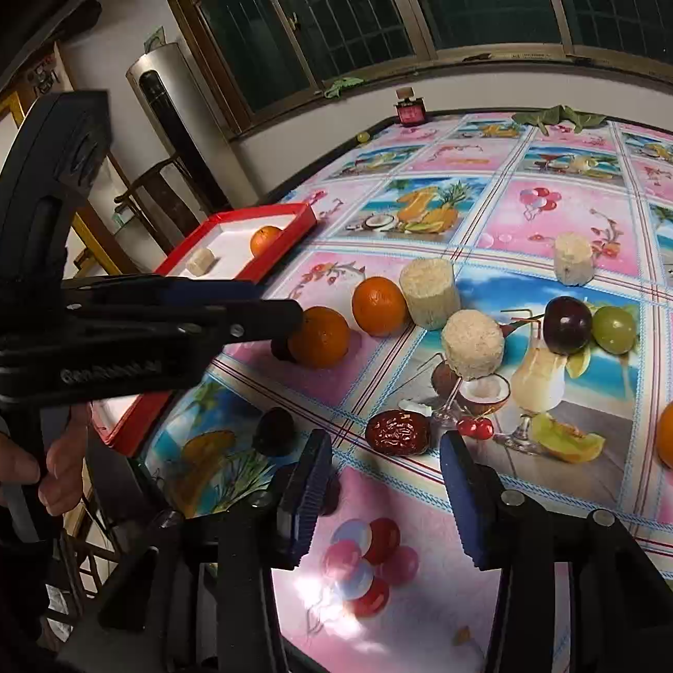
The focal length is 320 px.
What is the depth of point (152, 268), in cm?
163.2
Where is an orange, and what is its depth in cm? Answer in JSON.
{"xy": [319, 344], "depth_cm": 17.4}
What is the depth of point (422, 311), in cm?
17.0
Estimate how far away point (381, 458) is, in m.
0.144
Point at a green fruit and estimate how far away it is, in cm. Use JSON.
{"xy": [615, 328], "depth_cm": 12.8}
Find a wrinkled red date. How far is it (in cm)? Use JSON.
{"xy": [394, 433], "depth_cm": 13.3}
